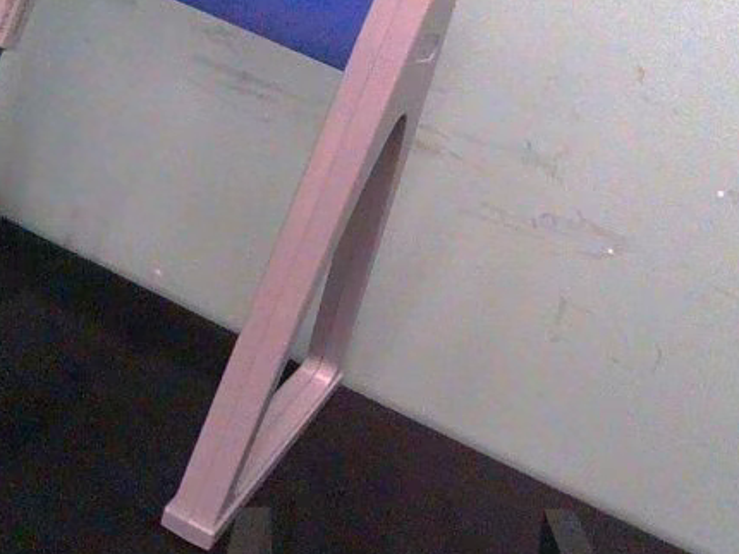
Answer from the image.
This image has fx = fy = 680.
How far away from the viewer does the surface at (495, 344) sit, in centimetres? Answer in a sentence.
The distance between the lens and the surface at (495, 344) is 41.5 cm.

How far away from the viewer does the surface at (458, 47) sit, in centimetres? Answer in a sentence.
The distance between the lens and the surface at (458, 47) is 37.5 cm.

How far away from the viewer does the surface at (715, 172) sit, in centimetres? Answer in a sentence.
The distance between the lens and the surface at (715, 172) is 35.6 cm.

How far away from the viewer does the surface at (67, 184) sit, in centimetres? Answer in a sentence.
The distance between the lens and the surface at (67, 184) is 47.1 cm.

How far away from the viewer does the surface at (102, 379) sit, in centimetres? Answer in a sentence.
The distance between the lens and the surface at (102, 379) is 36.7 cm.

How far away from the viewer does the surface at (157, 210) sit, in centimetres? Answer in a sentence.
The distance between the lens and the surface at (157, 210) is 45.8 cm.

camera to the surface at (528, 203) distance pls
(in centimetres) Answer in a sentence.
In this image, the depth of the surface at (528, 203) is roughly 38.7 cm.

